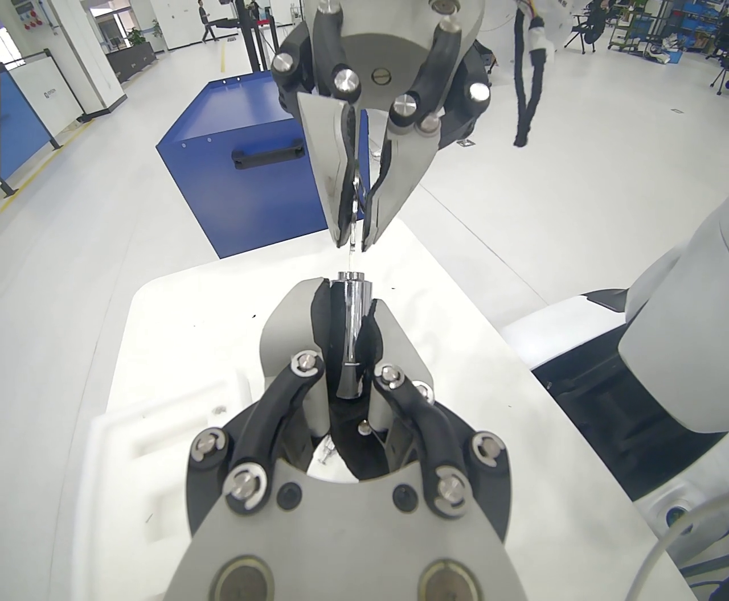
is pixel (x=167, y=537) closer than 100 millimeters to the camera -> no
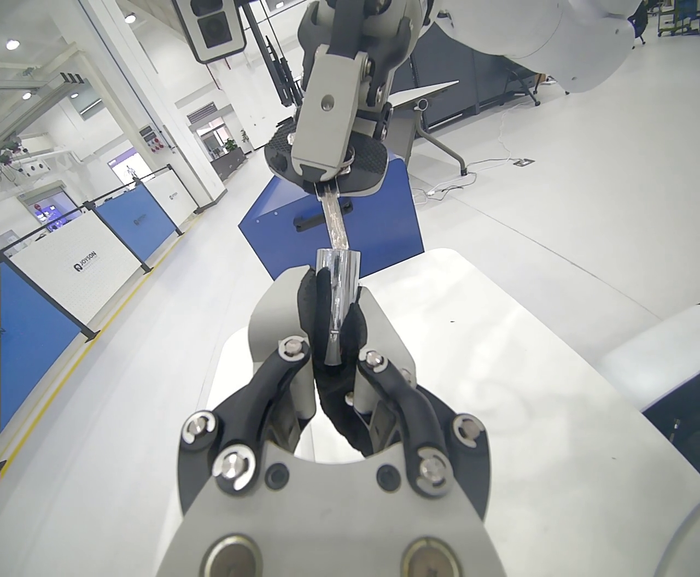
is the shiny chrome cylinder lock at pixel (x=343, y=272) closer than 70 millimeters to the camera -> no
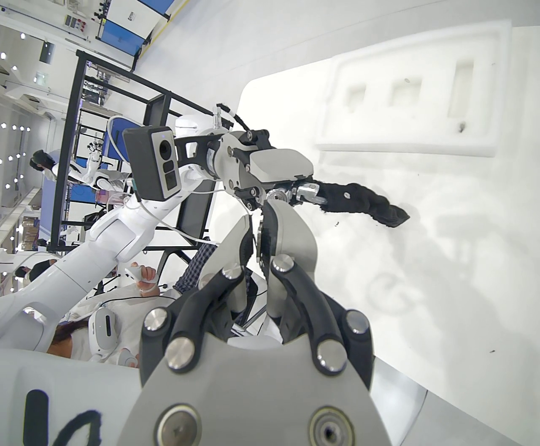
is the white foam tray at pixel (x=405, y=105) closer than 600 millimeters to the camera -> yes
